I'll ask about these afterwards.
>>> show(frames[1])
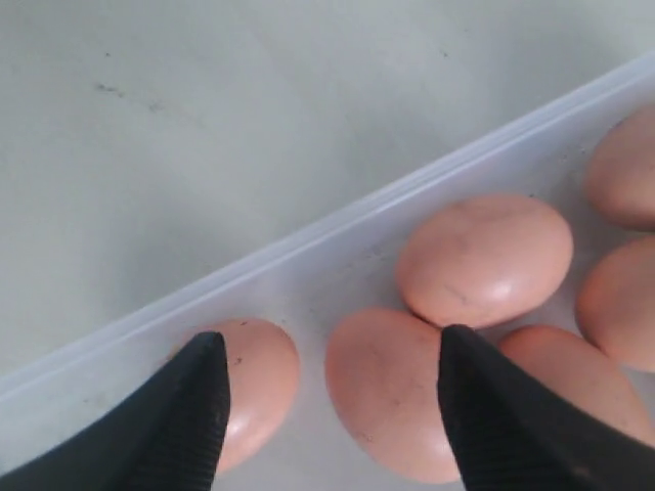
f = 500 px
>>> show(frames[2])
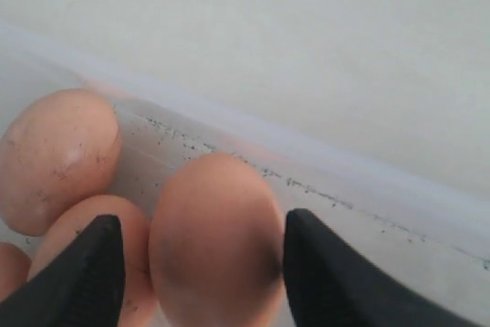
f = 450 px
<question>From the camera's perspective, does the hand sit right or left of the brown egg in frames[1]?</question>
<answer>left</answer>
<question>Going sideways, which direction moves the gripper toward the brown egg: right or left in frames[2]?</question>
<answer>left</answer>
